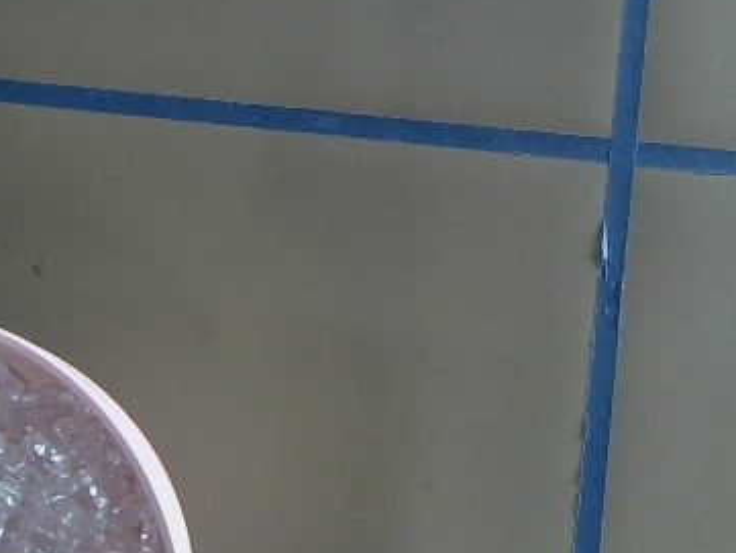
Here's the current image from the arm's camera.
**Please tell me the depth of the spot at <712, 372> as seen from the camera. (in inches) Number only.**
14.8

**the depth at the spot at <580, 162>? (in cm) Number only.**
38.3

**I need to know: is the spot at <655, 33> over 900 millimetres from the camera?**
no

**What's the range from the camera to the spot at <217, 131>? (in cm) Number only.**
39.5

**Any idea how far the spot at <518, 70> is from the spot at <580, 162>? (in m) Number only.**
0.046

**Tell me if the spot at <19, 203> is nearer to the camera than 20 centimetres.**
no

